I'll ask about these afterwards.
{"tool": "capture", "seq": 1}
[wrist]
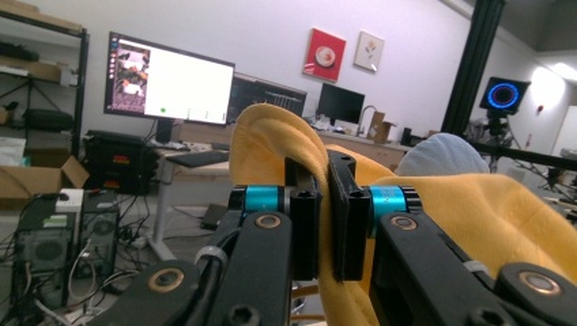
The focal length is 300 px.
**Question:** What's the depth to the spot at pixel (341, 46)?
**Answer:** 3.51 meters

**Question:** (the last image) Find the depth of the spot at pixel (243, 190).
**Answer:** 0.09 meters

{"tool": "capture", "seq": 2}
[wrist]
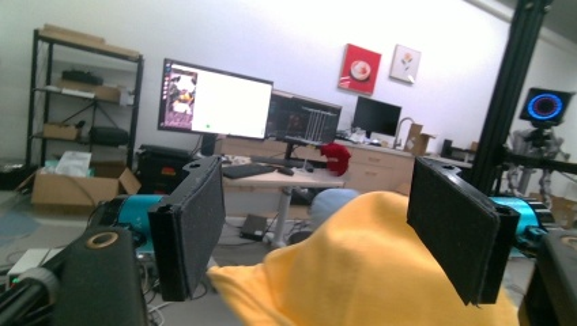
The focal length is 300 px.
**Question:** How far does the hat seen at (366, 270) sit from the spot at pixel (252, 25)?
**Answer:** 3.18 meters

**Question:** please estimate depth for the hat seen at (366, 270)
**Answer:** 0.15 meters

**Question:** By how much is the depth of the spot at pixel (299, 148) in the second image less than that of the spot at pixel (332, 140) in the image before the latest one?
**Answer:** 0.91 meters

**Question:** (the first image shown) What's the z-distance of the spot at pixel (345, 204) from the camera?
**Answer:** 0.08 meters

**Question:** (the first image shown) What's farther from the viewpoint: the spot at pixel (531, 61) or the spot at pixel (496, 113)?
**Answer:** the spot at pixel (531, 61)

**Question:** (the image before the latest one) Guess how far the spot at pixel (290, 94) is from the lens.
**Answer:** 1.83 meters

